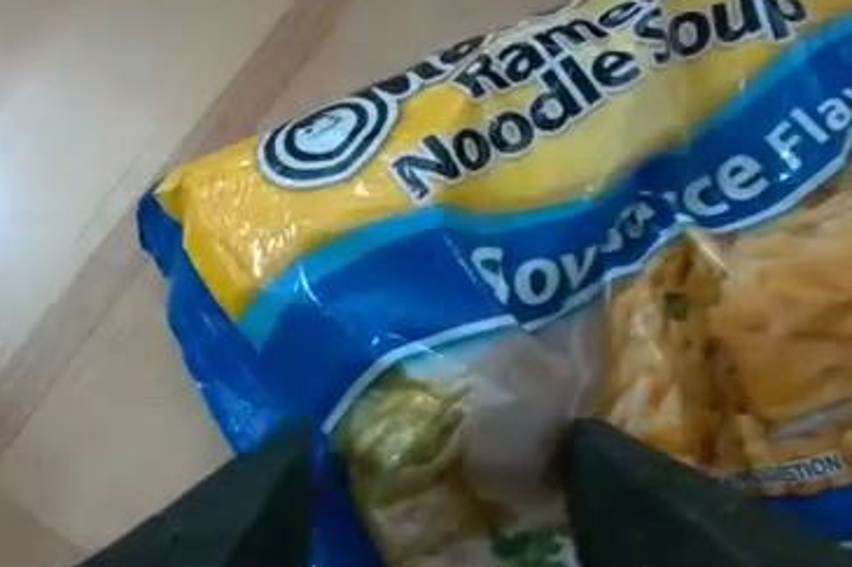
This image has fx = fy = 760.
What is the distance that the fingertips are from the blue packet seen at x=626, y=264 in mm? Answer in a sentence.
That's about 37 millimeters.
